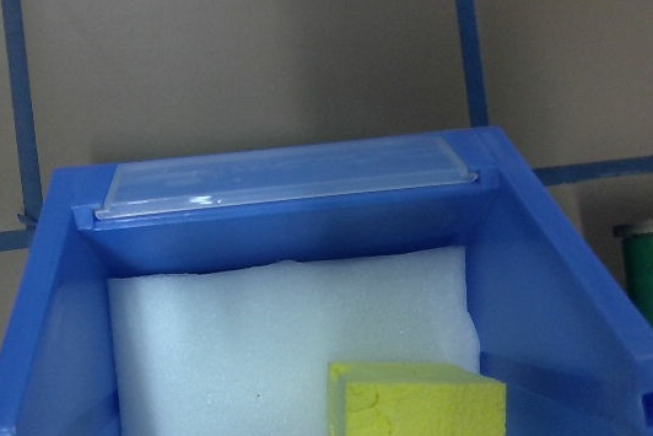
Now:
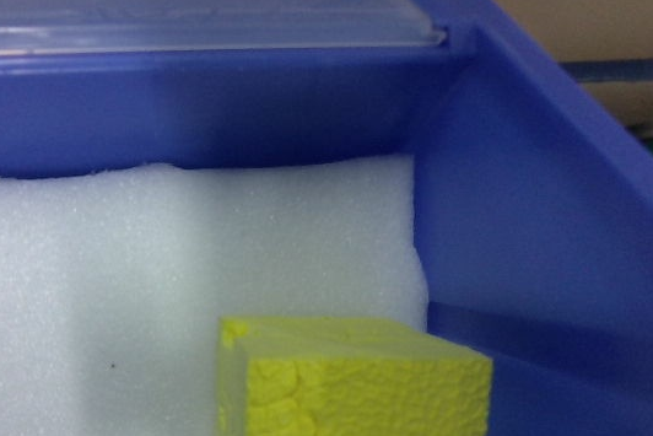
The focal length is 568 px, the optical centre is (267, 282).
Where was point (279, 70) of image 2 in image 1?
[366, 206]
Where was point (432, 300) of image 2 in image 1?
[482, 350]
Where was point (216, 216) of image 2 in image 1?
[325, 294]
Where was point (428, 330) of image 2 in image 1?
[481, 372]
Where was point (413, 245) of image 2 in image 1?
[466, 310]
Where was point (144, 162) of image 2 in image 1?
[277, 260]
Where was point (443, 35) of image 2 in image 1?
[476, 175]
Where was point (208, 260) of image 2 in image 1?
[320, 324]
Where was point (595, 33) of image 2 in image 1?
[612, 141]
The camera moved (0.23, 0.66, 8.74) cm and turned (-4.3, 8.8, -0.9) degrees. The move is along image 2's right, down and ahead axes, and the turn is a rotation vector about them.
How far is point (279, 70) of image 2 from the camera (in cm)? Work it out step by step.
In image 1: (366, 206)
Lens distortion: small
Corrected for the turn = (366, 206) rotated by (4.3, -8.8, 0.9) degrees = (280, 164)
Disparity in y = 164 - 70 = 94 px
Pixels from centre = 164 - 282 = -118 px
Depth = (focal length × move down - pixels from centre × move ahead) / disparity = (568 × 0.66 - (-118) × 8.74) / 94 = (374.88 - (-1031.32)) / 94 = 1406.2 / 94 = 15.0 cm
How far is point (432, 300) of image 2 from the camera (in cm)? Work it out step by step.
In image 1: (482, 350)
Lens distortion: small
Corrected for the turn = (482, 350) rotated by (4.3, -8.8, 0.9) degrees = (385, 307)
Disparity in x = 385 - 432 = -47 px
Pixels from centre = 385 - 267 = 118 px
Depth = (focal length × move right - pixels from centre × move ahead) / disparity = (568 × 0.23 - 118 × 8.74) / (-47) = (130.64 - 1031.32) / (-47) = -900.68 / (-47) = 19.2 cm
